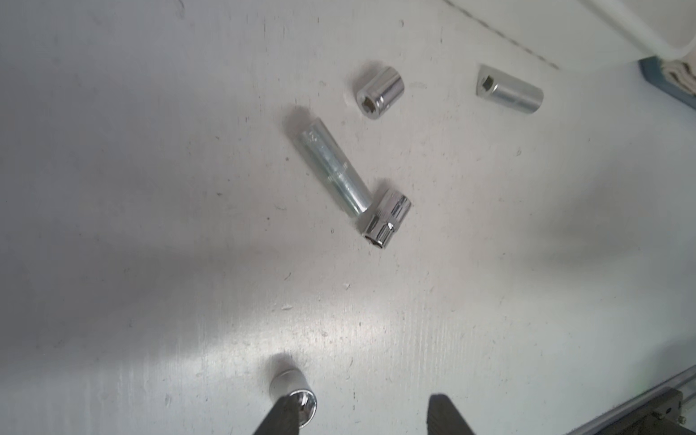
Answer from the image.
i need the depth for the surface at (x=694, y=194)
Report lengths in meters. -> 0.399 metres
Is the surface at (x=558, y=265) more remote from the camera than the surface at (x=439, y=282)? (Y/N) -> Y
Please report the distance between the lens and the surface at (x=248, y=78). Report lengths in meters. -> 0.145 metres
Please identify which of the surface at (x=364, y=312) and the surface at (x=544, y=240) is nearest the camera. -> the surface at (x=364, y=312)
What's the distance to the surface at (x=225, y=50) from the camera position? Report lengths in meters. -> 0.140 metres
What is the distance between the surface at (x=558, y=265) and the surface at (x=694, y=194), measured point to point? Report lengths in meters. -> 0.298 metres
Based on this photo, what's the distance between the surface at (x=248, y=78) and the surface at (x=225, y=50)? Report lengths in meters. -> 0.014 metres
